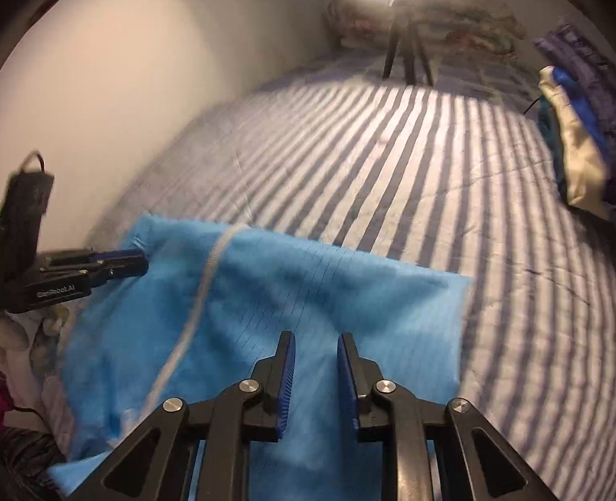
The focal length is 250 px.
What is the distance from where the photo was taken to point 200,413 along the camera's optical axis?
63mm

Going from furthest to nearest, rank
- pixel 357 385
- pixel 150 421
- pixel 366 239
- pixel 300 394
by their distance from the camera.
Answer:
1. pixel 366 239
2. pixel 300 394
3. pixel 357 385
4. pixel 150 421

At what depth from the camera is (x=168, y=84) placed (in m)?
0.39

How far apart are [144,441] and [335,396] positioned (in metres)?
0.09

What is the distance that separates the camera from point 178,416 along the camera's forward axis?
56 mm

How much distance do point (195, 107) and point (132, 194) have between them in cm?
26.2

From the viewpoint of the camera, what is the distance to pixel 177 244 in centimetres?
20.1

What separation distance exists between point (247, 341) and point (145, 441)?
0.320 feet

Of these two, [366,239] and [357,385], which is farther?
[366,239]

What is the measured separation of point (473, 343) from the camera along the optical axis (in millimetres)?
135

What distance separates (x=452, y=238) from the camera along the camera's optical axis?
7.61 inches

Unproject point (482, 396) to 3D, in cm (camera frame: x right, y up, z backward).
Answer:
(11.4, -9.1, -11.2)

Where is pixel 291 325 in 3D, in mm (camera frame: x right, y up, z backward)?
(-10, -43, -141)

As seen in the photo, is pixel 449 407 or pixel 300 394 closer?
pixel 449 407

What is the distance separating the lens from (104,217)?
362 millimetres

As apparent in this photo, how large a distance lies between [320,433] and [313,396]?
0.02 metres

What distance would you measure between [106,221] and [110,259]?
0.26 meters

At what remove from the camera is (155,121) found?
1.337ft

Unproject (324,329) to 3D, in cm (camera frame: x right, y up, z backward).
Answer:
(0.9, -4.4, -13.5)

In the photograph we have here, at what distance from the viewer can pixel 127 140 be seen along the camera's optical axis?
1.209 feet

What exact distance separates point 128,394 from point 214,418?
0.14 meters

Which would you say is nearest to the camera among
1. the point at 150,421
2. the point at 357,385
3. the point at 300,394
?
the point at 150,421

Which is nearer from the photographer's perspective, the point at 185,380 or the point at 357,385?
the point at 357,385
